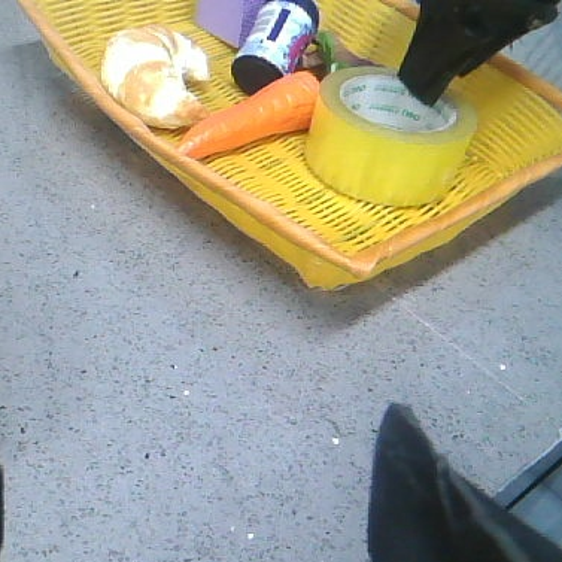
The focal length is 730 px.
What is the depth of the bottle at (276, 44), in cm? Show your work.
Actual size ≈ 4.4 cm
Edges: (251, 29), (300, 59)
Size in pixels = √((300 - 251)² + (59 - 29)²) = 57 px
Depth = focal length · actual size / size in pixels = 730 · 4.4 / 57 = 56.4 cm
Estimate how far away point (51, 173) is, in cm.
50.9
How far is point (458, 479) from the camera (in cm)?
9.5
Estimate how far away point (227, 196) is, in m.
0.42
